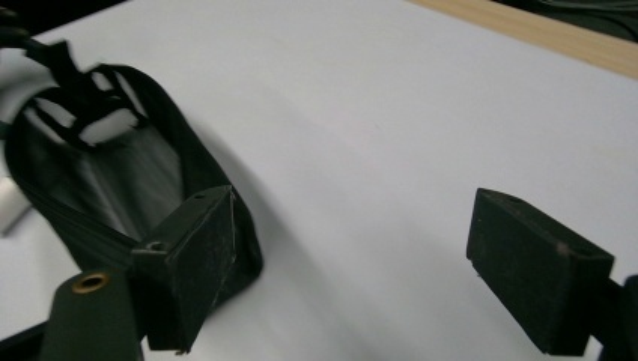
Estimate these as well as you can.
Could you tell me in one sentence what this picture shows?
A robot gripper's two dark jaws are held open over a white tabletop, with a black open pouch-like item on the left.
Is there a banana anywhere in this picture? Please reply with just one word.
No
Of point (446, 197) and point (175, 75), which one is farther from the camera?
Point (175, 75).
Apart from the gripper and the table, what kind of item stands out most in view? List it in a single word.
Pouch
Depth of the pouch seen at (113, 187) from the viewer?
Approximately 24.5 centimetres.
